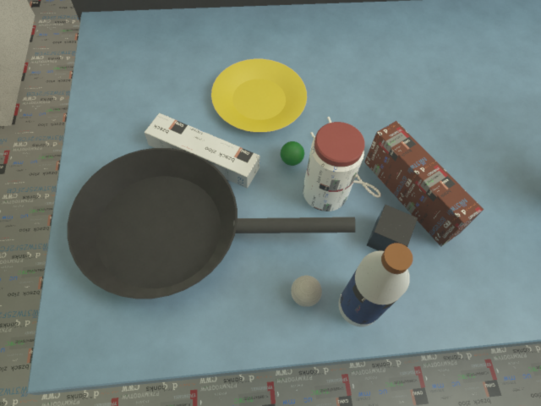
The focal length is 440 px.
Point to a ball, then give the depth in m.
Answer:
(292, 153), 0.707 m

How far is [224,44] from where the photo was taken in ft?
2.842

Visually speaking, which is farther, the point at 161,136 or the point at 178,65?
the point at 178,65

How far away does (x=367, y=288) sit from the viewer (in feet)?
1.649

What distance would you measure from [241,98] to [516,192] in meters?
0.492

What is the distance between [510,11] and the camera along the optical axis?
3.098 feet

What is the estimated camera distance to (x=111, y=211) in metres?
0.683

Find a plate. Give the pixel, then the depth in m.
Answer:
(259, 95), 0.803 m

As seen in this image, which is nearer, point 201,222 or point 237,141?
point 201,222

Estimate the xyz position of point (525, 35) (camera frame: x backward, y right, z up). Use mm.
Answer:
(-911, 522, 344)

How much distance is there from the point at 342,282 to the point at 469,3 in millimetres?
699

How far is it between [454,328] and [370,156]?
0.287 meters

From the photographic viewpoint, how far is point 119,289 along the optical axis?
596 millimetres

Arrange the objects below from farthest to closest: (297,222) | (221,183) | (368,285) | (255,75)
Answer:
(255,75), (221,183), (297,222), (368,285)

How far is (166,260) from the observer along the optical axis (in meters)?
0.648

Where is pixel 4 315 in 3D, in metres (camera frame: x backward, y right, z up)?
(-1.268, -0.758, -0.319)

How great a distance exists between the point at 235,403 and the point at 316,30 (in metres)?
0.946

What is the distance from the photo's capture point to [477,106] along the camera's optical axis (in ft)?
2.677

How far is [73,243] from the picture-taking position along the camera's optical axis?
616mm
